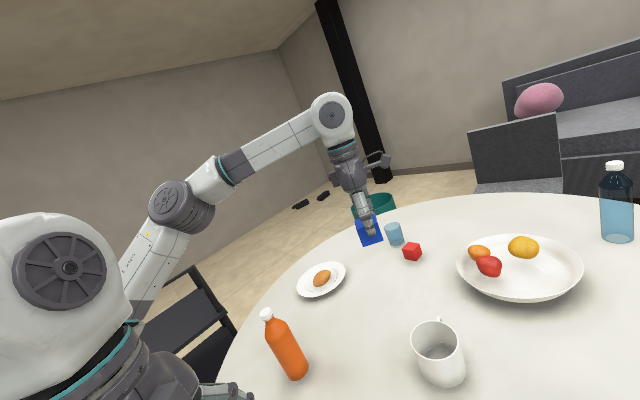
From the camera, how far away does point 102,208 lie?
3371 millimetres

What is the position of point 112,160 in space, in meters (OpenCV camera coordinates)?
(-2.809, -0.535, 3.432)

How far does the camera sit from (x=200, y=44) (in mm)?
3482

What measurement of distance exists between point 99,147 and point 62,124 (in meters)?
0.422

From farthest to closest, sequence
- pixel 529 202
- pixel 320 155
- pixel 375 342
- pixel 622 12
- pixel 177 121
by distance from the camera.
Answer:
pixel 320 155 > pixel 177 121 > pixel 622 12 > pixel 529 202 > pixel 375 342

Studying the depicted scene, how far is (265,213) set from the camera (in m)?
4.802

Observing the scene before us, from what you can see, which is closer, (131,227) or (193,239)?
(131,227)

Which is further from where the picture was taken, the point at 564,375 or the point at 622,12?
the point at 622,12

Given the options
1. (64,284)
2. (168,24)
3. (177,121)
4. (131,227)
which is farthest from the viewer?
(177,121)

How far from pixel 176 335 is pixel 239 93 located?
4.257 metres

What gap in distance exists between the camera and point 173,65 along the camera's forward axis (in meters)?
3.780

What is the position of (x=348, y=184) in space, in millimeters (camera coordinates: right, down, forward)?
(53, -29, 468)

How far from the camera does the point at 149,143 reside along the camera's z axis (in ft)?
12.090

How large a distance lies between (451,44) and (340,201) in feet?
8.237

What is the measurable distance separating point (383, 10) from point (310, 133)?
364.5 cm

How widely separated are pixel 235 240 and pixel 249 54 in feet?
11.028

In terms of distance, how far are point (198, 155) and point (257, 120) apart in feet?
4.134

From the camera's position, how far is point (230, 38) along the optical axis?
12.074 feet

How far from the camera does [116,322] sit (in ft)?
0.547

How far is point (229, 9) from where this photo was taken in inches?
115.62

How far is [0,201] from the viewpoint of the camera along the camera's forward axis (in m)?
2.841

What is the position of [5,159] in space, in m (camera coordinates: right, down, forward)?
(-3.551, -0.457, 2.862)

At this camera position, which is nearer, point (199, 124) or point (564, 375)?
point (564, 375)
